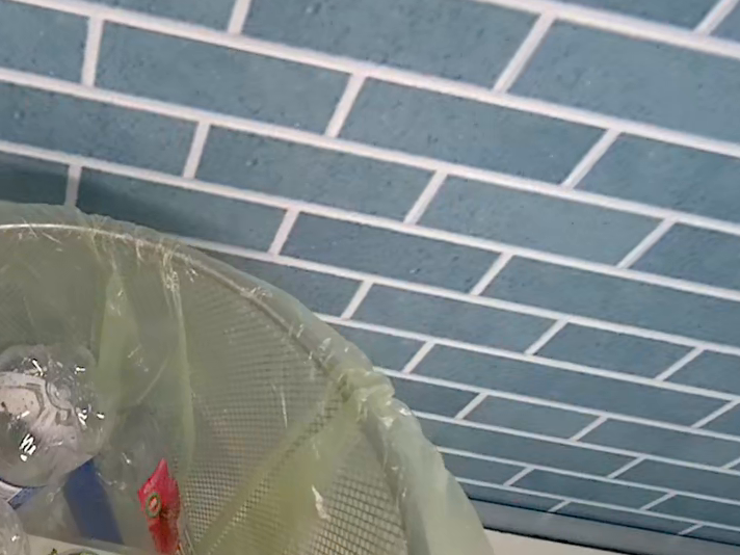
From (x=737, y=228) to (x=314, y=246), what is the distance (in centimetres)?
21.5

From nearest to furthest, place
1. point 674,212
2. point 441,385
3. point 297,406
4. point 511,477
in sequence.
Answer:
point 297,406 → point 674,212 → point 441,385 → point 511,477

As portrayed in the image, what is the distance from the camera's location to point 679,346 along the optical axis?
545 mm

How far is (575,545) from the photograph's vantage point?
27.20 inches

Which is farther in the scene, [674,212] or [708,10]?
[674,212]

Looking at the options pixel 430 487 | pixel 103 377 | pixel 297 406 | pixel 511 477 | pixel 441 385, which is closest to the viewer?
pixel 430 487

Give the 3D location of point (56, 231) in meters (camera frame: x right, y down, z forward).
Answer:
(-0.135, -0.021, 0.289)

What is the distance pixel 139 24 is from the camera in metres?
0.32

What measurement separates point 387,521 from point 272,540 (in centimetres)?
8.1

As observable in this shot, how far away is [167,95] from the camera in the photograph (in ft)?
1.14

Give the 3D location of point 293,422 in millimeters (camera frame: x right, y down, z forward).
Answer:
(-34, 61, 318)

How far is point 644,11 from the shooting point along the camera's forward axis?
0.36 metres

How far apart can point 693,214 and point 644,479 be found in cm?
29.9

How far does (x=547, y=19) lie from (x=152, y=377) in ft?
0.76

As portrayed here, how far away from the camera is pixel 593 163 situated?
422 millimetres

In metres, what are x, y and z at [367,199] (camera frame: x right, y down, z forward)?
(-0.006, -0.039, 0.417)

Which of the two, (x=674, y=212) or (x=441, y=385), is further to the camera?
(x=441, y=385)

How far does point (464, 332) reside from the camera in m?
0.51

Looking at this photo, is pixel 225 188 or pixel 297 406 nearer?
pixel 297 406

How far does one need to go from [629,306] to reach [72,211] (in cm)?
35.1

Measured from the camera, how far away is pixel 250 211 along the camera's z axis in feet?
1.35

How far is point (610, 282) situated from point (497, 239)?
0.08 metres

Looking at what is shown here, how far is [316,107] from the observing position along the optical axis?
36.8 cm
